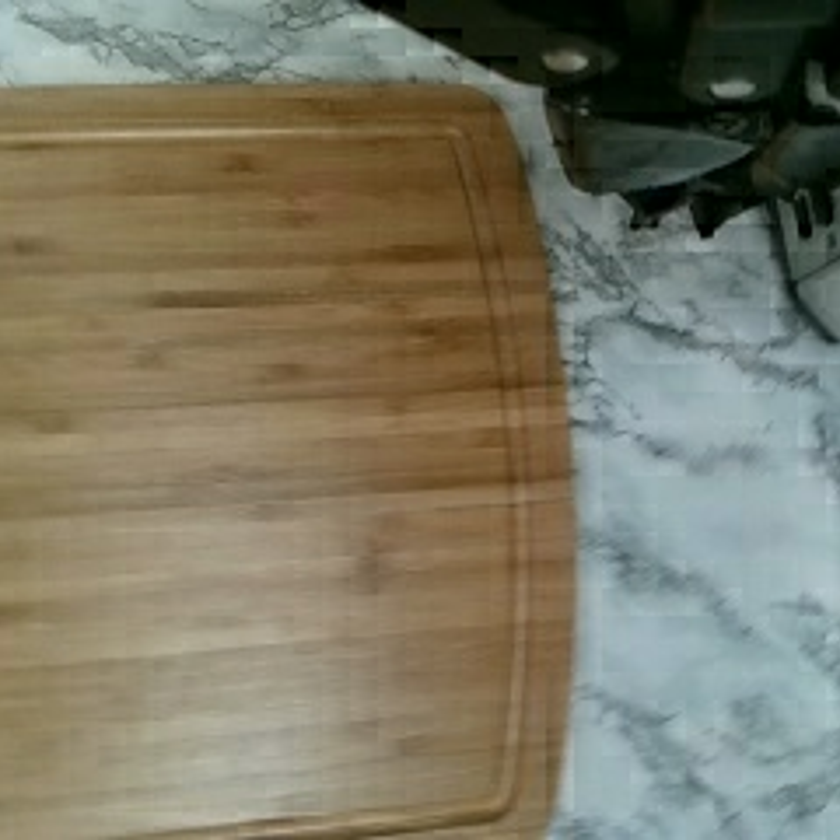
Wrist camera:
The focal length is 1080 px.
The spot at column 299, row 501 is 1.9 cm above the work surface.
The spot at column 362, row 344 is 1.8 cm above the work surface.
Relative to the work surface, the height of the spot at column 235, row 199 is 1.8 cm.
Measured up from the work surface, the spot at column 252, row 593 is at 1.9 cm.
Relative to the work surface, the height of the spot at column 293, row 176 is 1.9 cm.
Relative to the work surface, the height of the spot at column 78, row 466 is 1.8 cm.
